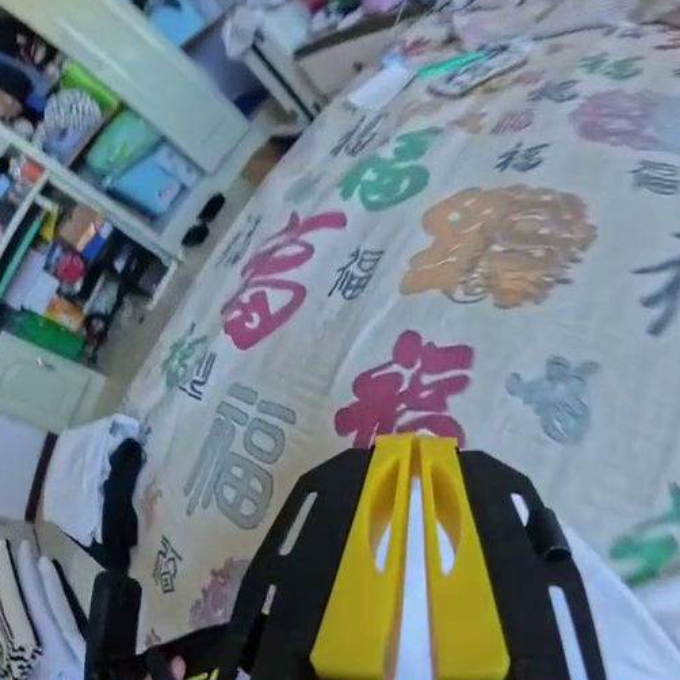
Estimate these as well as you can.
[INFO] depth reading for the spot at pixel (538, 593): 0.05 meters
[INFO] the spot at pixel (245, 335) / the spot at pixel (262, 213) distance: 0.30 meters
[INFO] the spot at pixel (164, 175) observed depth: 2.01 meters
